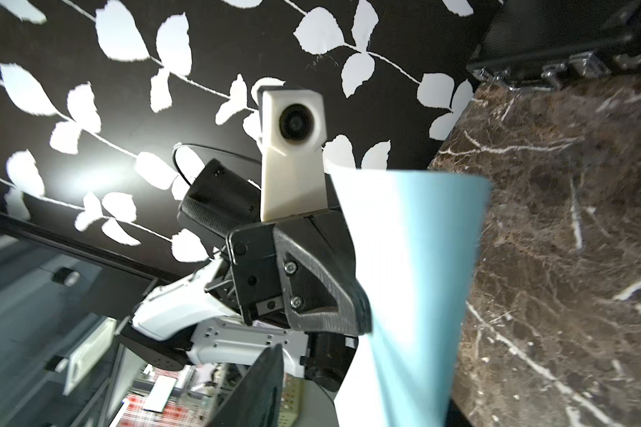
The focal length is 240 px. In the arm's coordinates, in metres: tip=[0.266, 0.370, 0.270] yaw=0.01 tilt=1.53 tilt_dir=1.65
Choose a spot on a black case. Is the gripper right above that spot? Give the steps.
Black case: at (553, 40)
Where the gripper would land: below the image
Offset right in the image ≈ 0.241 m
Offset up in the image ≈ 0.321 m
Image right, in the arm's axes = (cos(yaw), sin(yaw)) = (cos(0.01), sin(0.01)) = (1.000, 0.010)
Image up, in the arm's axes = (-sin(yaw), cos(yaw)) = (-0.010, 1.000)
Move = offset right × image right + offset up × image up = 0.241 × (1.000, 0.010) + 0.321 × (-0.010, 1.000) = (0.238, 0.323) m
New position = tip + move = (0.266, 0.370) + (0.238, 0.323) = (0.504, 0.693) m
Length of the move = √(0.238² + 0.323²) = 0.401 m
Lined up (within 0.02 m)? 0.401 ≥ 0.02, so no
